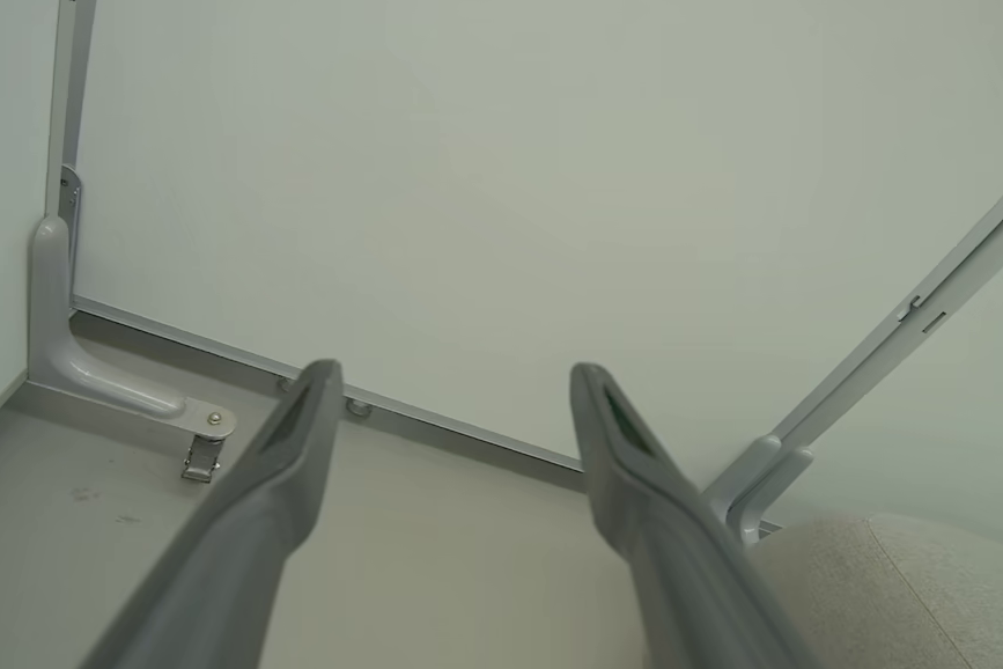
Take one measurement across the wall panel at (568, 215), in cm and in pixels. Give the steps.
Actual span: about 102.9 cm
Edge pixels: (86, 215), (981, 215)
Apparent span = 981 - 86 = 895 px
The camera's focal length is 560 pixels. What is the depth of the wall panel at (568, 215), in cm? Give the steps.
Distance = focal length * actual span / apparent span = 560 * 102.9 / 895 = 64.4 cm
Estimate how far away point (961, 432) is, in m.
0.835
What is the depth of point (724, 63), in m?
0.536
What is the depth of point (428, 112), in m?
0.560
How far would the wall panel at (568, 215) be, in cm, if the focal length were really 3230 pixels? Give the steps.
Distance = focal length * actual span / apparent span = 3230 * 102.9 / 895 = 371.4 cm
